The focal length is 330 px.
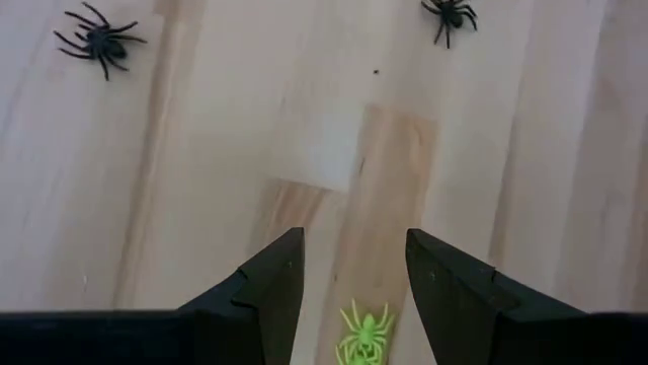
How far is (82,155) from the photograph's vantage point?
0.488ft

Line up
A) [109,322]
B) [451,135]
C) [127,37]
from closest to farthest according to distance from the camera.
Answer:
[109,322] < [127,37] < [451,135]

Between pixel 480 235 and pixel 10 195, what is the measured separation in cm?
23.1

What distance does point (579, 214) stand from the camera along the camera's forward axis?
0.634 feet

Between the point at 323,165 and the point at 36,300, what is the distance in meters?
0.14

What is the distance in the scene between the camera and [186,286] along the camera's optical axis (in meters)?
0.16

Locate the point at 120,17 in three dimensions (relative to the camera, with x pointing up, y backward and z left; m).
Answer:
(0.078, -0.151, 0.096)

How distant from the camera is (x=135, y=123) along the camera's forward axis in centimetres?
15.2

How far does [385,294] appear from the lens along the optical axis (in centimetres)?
17.4

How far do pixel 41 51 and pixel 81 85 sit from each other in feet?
0.07

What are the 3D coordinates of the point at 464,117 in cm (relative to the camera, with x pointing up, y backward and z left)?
(3.8, -18.0, -7.6)

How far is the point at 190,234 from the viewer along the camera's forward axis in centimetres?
15.7

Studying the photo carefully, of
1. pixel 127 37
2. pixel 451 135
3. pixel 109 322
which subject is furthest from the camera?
pixel 451 135

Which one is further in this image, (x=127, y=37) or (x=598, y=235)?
(x=598, y=235)

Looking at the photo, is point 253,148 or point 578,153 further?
point 578,153

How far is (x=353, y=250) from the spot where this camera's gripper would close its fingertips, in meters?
0.06

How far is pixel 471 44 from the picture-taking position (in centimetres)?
18.0

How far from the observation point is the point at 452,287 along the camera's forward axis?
75mm

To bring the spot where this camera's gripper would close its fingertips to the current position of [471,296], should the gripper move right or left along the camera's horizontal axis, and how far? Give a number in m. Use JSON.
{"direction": "right", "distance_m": 0.020}

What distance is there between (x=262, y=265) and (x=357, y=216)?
3.92 inches

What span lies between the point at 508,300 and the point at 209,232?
0.13 meters

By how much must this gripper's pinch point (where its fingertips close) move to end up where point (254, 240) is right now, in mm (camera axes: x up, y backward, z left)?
(-8, -52, 46)

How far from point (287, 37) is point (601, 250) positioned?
22.1 cm

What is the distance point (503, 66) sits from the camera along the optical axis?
184 millimetres

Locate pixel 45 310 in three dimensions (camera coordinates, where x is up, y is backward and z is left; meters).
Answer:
(-0.057, -0.147, 0.128)

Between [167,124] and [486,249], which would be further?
[486,249]

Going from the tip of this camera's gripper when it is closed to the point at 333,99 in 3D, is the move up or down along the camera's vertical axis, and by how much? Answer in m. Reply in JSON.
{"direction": "up", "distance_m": 0.063}
